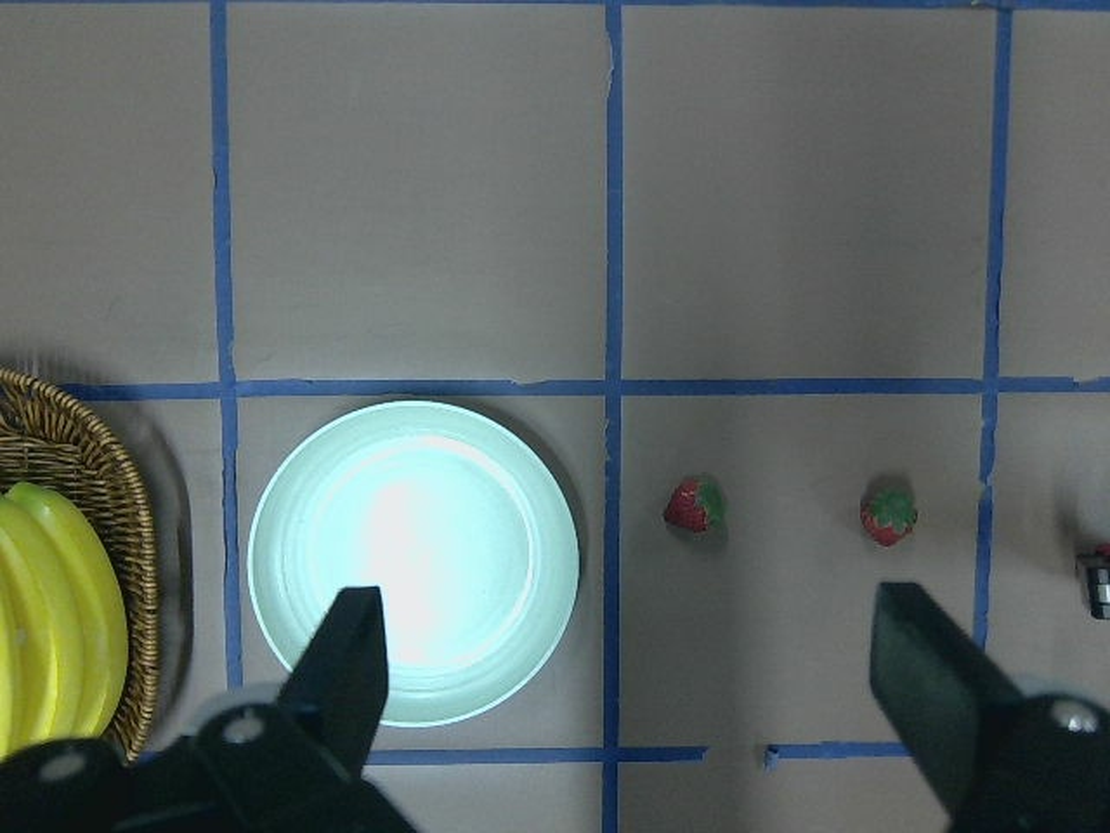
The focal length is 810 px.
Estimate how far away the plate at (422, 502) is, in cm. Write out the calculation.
Real size: about 19.9 cm
Opposite edges: (273, 477), (557, 640)
Apparent size = sqrt((557 - 273)^2 + (640 - 477)^2) = 327 px
Depth = focal length * real size / apparent size = 810 * 19.9 / 327 = 49.3 cm
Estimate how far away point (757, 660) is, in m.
0.52
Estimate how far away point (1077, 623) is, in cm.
52.8
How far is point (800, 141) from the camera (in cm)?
50.0
